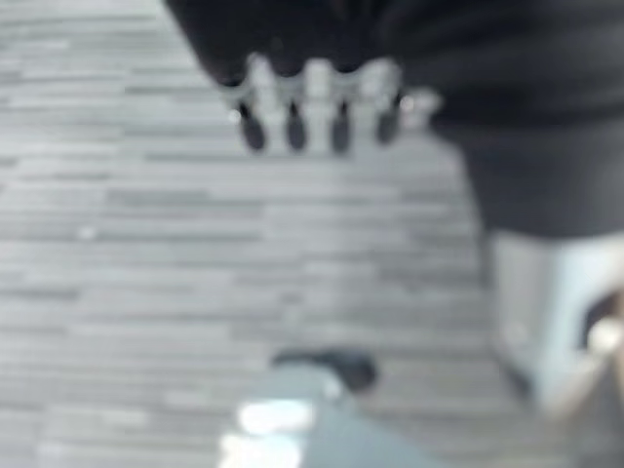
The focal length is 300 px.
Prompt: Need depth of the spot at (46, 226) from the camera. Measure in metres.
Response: About 0.579 metres

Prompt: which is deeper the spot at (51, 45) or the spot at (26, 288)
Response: The spot at (51, 45)

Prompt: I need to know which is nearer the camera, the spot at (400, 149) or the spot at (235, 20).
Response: The spot at (235, 20)

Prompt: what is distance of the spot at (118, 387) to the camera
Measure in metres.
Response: About 0.507 metres

